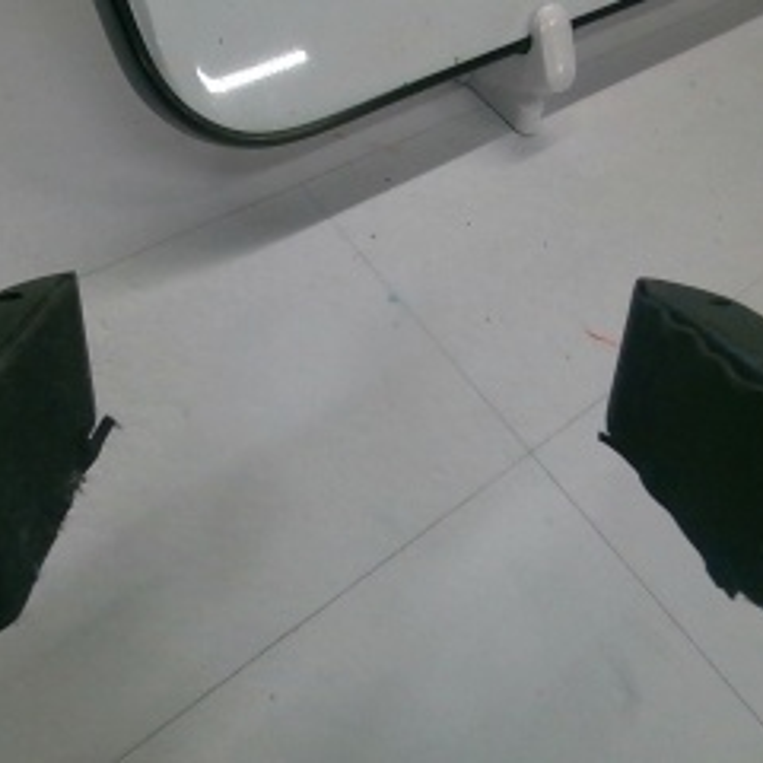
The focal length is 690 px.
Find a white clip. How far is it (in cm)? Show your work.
Pixel: (516, 84)
Endpoints: (496, 112), (570, 37)
Size in pixels = √((570 − 496)² + (112 − 37)²) = 105 px
Actual size ≈ 2.9 cm
Distance = focal length × actual size ÷ size in pixels = 690 × 2.9 ÷ 105 = 19.1 cm
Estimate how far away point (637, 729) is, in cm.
13.5
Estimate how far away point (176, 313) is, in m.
0.164
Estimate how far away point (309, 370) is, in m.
0.163
